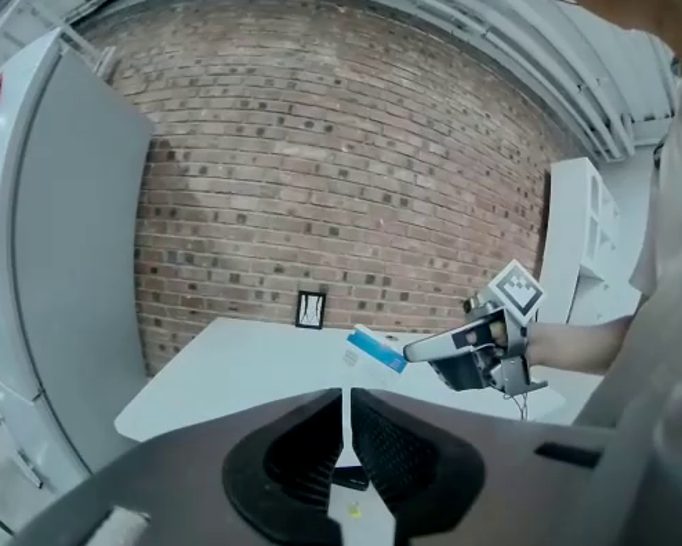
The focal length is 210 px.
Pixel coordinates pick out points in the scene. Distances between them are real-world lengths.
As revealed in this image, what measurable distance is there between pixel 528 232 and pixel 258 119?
1.586 m

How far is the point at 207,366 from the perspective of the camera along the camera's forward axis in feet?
1.533

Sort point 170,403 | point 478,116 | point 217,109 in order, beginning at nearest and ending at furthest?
point 170,403
point 217,109
point 478,116

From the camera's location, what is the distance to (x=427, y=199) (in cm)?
89.4

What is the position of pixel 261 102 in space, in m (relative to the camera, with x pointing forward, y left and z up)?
(0.704, 0.323, 0.704)

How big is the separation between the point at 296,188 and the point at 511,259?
125.0cm

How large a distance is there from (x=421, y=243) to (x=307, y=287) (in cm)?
54.9

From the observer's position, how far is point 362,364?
0.257 m

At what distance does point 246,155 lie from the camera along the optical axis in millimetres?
730

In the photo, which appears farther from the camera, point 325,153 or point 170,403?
point 325,153

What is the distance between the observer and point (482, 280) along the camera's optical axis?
40.29 inches

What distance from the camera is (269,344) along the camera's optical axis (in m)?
0.660

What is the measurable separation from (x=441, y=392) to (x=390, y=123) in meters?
1.053

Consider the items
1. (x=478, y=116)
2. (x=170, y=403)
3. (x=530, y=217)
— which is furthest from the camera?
(x=530, y=217)

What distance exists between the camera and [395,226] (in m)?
0.884

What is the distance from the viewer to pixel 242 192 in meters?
0.750

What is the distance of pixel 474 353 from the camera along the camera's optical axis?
22.0 cm

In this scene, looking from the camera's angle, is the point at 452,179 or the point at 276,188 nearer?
the point at 276,188

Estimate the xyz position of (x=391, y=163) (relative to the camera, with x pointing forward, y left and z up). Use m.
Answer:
(0.840, -0.215, 0.476)

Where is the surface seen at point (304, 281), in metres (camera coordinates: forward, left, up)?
(0.846, 0.150, -0.036)

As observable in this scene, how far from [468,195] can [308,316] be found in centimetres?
97.3

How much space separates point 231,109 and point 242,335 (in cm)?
90.0

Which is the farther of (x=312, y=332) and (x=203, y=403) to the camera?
(x=312, y=332)
